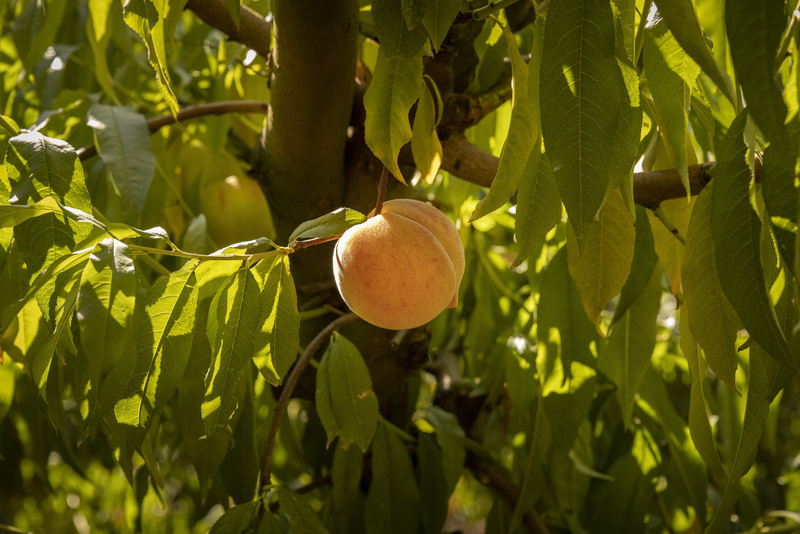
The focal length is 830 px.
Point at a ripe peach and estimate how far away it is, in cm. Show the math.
Pixel: (399, 265)
Edges: (346, 302), (454, 228)
Size in the image = √((454 − 346)² + (302 − 228)²) = 131 px
Real size ≈ 7.5 cm
Depth = focal length × real size / size in the image = 830 × 7.5 / 131 = 47.5 cm
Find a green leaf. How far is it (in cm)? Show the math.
Pixel: (742, 247)
Edges: (733, 121), (774, 357)
Size in the image = √((774 − 733)² + (357 − 121)²) = 240 px
Real size ≈ 11.0 cm
Depth = focal length × real size / size in the image = 830 × 11.0 / 240 = 38.0 cm
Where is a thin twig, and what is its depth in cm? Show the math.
Pixel: (192, 114)
Edges: (77, 151), (266, 101)
Size in the image = √((266 − 77)² + (151 − 101)²) = 196 px
Real size ≈ 17.1 cm
Depth = focal length × real size / size in the image = 830 × 17.1 / 196 = 72.4 cm
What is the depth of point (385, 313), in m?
0.48
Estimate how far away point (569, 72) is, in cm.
38.0
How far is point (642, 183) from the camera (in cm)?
52.3
